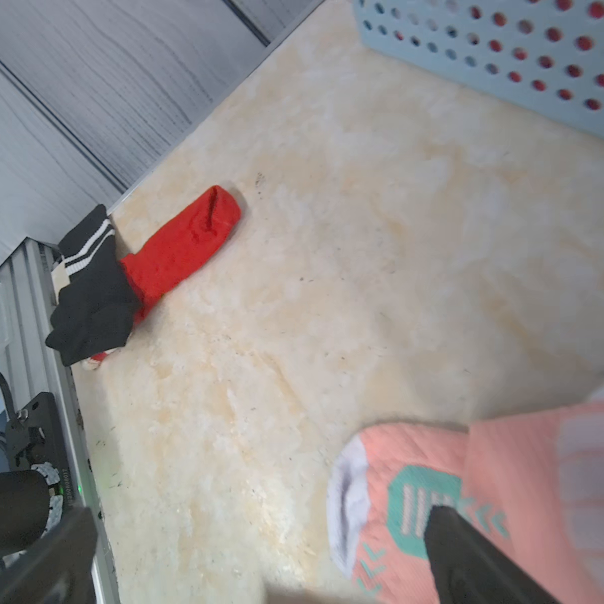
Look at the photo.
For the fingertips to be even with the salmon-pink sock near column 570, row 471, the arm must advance 3.6 cm.
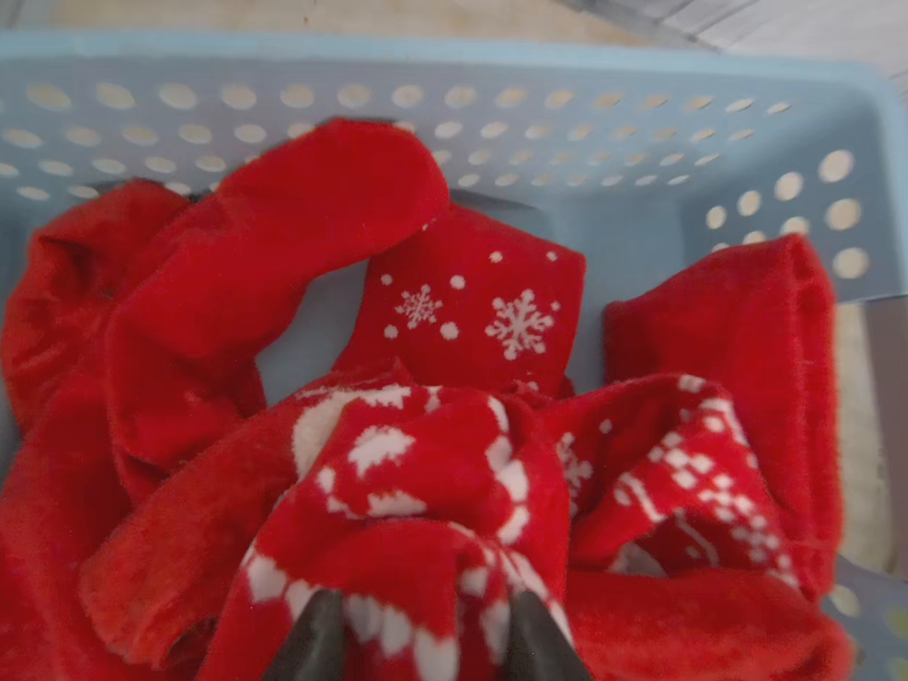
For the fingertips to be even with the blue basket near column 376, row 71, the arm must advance 7.8 cm.
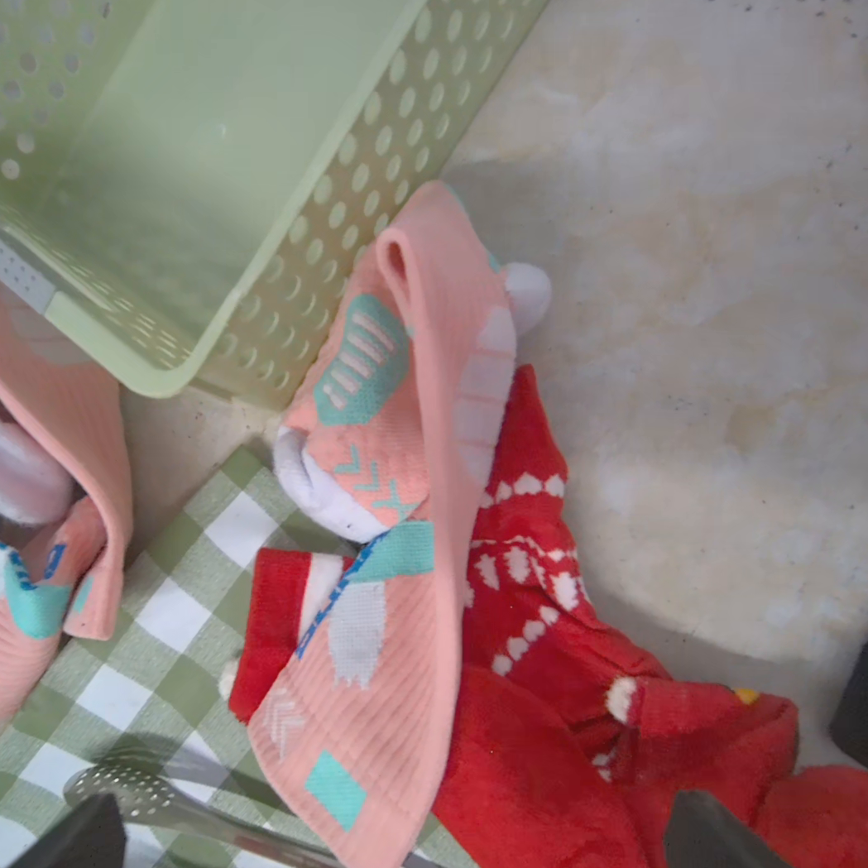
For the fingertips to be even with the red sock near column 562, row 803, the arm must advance 5.1 cm.
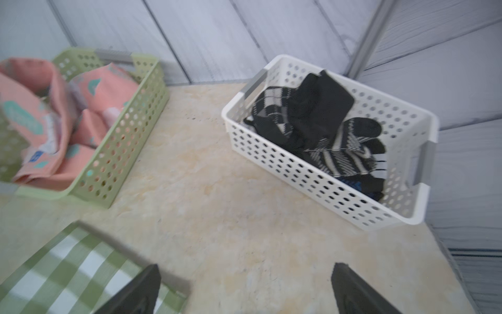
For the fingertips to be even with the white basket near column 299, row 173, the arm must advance 17.5 cm.
